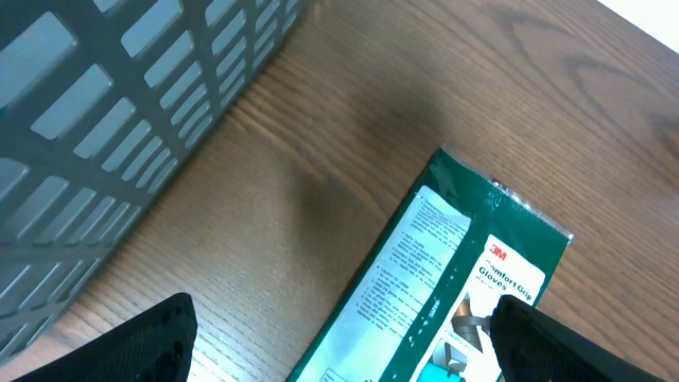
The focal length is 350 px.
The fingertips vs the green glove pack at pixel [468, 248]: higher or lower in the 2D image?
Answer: Lower.
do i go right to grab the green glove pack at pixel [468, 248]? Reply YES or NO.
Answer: YES.
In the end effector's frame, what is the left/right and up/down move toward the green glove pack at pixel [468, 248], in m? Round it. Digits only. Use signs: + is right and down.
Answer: 0.10, 0.09
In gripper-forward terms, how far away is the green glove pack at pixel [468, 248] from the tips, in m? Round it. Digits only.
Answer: 0.16
